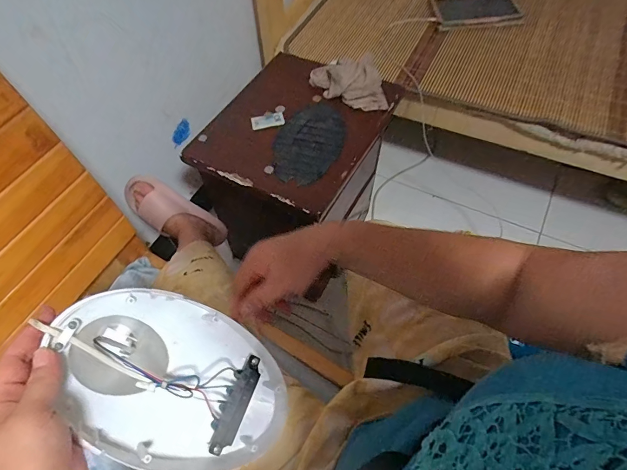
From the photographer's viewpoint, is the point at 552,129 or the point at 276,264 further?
the point at 552,129

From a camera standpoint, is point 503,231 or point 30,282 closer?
point 30,282

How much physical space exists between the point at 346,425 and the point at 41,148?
530 millimetres

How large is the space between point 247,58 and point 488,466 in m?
1.073

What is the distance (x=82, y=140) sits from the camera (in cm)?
74.0

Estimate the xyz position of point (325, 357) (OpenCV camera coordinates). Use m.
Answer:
(0.018, 0.210, 0.636)

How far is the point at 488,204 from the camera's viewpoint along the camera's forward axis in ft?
3.815

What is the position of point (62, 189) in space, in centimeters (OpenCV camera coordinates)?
(-36.5, -6.6, 50.4)

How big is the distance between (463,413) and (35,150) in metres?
0.564

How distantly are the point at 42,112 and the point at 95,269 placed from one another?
326 mm

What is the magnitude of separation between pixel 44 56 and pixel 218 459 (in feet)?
2.349

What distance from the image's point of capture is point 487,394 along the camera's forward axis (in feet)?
0.940

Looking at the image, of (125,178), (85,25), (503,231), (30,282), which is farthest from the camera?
(503,231)

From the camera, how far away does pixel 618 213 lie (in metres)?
1.155

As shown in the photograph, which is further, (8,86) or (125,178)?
(125,178)

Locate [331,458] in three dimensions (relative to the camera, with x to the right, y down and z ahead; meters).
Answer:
(0.019, 0.249, 0.414)

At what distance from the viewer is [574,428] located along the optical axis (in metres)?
0.238

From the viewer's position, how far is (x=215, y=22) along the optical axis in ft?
3.152

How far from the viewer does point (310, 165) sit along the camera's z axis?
2.294ft

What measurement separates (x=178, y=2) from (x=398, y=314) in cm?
88.6

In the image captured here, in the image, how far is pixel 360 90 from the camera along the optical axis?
0.744 meters

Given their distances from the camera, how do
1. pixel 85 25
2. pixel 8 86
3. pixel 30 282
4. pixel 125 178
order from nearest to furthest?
1. pixel 8 86
2. pixel 30 282
3. pixel 85 25
4. pixel 125 178

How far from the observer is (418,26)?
1.066 meters
